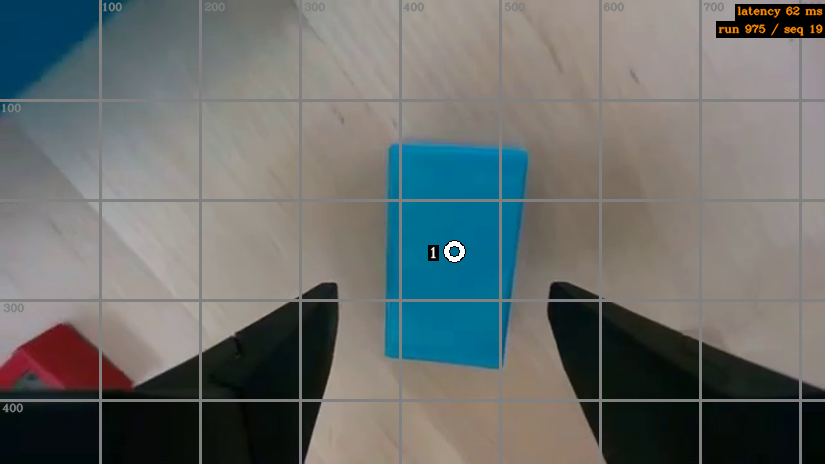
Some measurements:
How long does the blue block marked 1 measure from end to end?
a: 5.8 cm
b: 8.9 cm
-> a
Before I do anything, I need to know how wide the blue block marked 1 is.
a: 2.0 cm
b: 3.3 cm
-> b
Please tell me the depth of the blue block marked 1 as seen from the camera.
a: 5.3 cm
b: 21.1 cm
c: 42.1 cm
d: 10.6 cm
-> d
